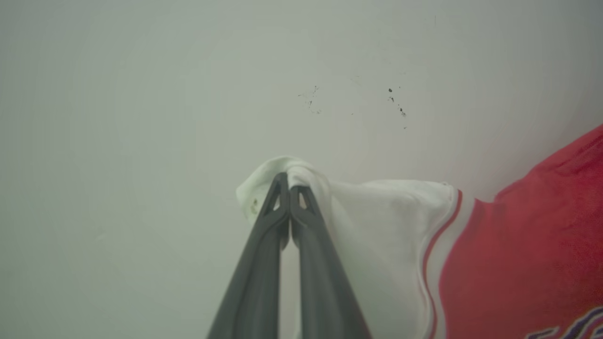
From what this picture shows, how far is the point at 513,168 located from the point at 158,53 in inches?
18.93

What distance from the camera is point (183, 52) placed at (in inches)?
12.60

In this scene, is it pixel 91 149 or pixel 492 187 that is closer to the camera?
pixel 492 187

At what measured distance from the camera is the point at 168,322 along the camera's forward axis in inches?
11.48

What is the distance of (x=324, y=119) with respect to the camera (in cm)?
28.6

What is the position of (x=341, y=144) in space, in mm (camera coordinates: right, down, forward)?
(49, -21, 278)

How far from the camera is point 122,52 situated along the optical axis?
0.320m

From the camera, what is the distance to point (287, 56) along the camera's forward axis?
30.3 centimetres

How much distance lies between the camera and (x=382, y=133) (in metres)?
0.274

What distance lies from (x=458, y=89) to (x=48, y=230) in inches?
23.38

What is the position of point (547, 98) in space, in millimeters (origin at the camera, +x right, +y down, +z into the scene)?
(310, -80, 274)

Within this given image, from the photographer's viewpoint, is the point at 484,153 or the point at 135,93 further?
the point at 135,93

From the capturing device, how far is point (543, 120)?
0.898 ft

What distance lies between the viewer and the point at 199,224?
292 millimetres

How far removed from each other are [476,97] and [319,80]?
19.3 centimetres

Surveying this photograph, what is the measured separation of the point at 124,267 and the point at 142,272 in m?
0.029

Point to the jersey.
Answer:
[517,244]
